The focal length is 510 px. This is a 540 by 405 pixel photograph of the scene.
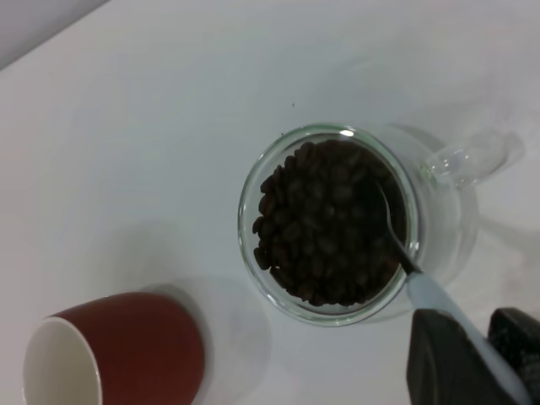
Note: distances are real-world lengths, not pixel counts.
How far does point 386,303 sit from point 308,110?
0.15m

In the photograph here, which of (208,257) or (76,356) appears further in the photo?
(208,257)

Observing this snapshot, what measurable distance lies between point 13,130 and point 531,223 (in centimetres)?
45.3

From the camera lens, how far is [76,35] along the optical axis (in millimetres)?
451

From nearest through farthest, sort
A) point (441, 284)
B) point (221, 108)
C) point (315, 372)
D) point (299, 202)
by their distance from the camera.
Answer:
point (299, 202), point (441, 284), point (315, 372), point (221, 108)

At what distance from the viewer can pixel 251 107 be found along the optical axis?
0.34 meters

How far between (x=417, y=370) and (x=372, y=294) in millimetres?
96

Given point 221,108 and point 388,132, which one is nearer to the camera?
point 388,132

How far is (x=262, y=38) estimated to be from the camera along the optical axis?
34.0 cm

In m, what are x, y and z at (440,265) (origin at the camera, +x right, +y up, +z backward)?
(0.092, -0.030, -0.271)

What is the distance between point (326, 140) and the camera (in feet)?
0.75

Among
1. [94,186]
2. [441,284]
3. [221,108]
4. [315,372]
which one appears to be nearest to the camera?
[441,284]

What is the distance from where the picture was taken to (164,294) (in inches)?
15.01

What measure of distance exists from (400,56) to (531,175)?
95mm

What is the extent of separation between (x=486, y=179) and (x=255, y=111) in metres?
0.15

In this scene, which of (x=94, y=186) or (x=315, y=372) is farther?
(x=94, y=186)

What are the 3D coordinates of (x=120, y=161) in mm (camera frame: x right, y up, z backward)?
(-116, 37, -413)

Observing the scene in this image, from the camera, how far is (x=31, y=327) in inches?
18.59

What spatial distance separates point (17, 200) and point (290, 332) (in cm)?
31.5

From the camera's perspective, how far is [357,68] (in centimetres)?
30.3

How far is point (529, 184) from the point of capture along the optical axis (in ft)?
0.82

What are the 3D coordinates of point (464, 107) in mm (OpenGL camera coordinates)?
(103, 52, -267)

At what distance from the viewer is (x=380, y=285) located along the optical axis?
8.42 inches
